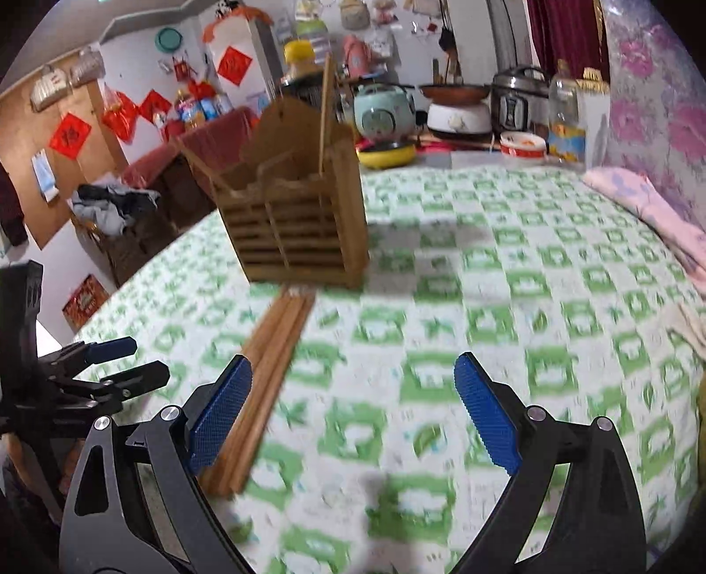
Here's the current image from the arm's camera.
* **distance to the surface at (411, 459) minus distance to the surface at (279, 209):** -10.8 centimeters
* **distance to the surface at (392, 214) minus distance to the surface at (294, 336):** 16.3 centimeters
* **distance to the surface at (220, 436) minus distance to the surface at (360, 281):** -20.7 centimeters
